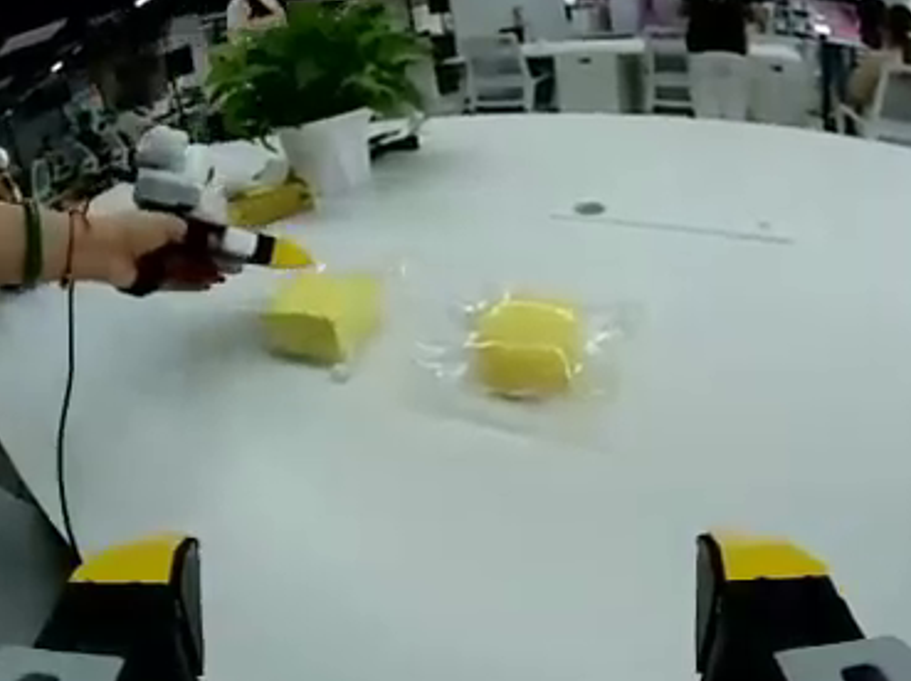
**Question:** If the camera can't move and both are equally far away, which of the plant or the dangling yellow silicone block at 322,317 would need a more wide-angle setting to fill the picture?
**Answer:** The plant

**Question:** If the dangling yellow silicone block at 322,317 were laid flat and centered on top of the plant, would it overhang the edges?
**Answer:** No

**Question:** If a lamp at the camera lit two equally pale objects, which would get less light, the dangling yellow silicone block at 322,317 or the plant?
**Answer:** The plant

**Question:** If the gripper always grabs whichever remaining object is closest to the camera, would it grab the dangling yellow silicone block at 322,317 later than the plant?
**Answer:** No

